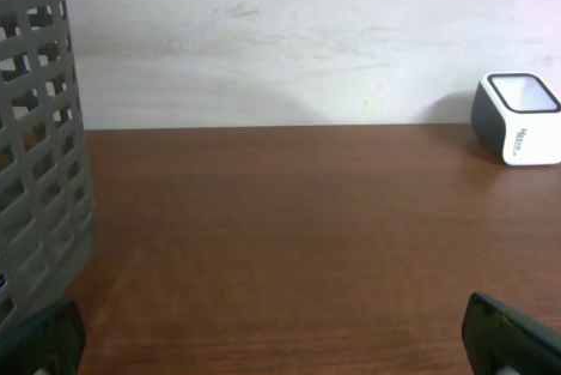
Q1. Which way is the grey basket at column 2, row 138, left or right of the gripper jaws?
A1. Left.

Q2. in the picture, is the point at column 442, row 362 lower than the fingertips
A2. Yes.

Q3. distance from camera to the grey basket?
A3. 0.216 m.

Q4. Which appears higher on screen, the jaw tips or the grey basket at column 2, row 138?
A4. The grey basket at column 2, row 138.

